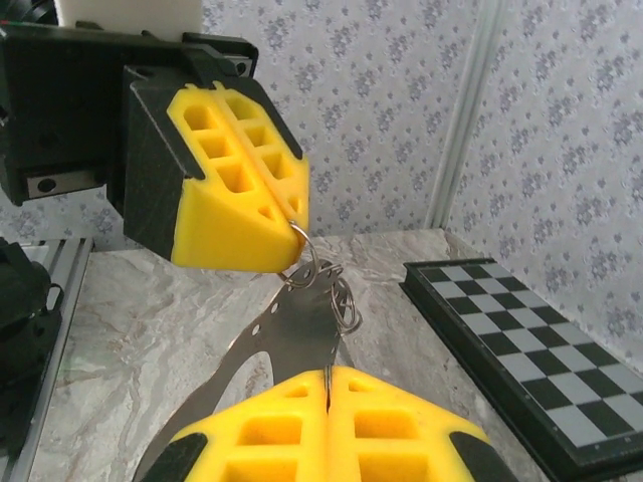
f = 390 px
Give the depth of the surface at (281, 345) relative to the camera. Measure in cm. approx. 14.3cm
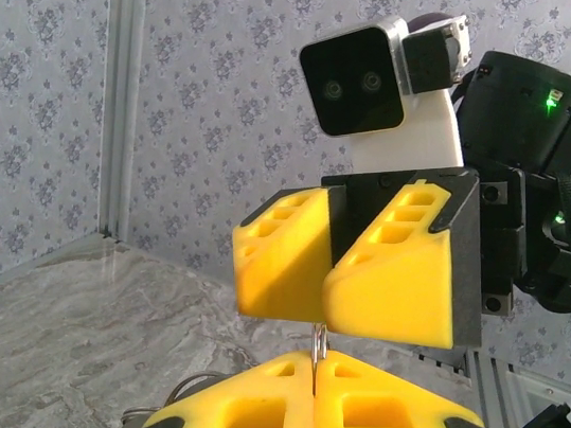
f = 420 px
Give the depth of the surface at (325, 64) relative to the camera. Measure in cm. approx. 17.4cm
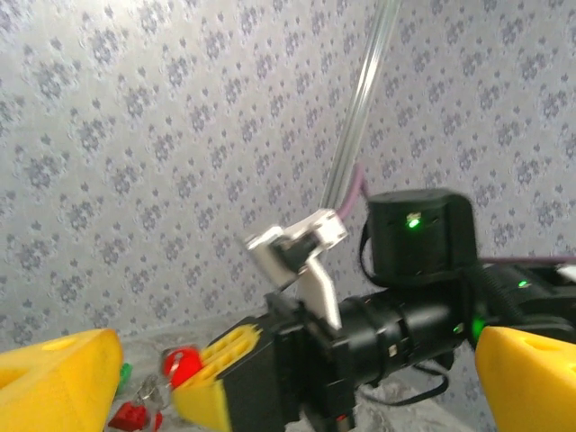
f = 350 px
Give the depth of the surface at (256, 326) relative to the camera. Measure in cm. approx. 23.5cm
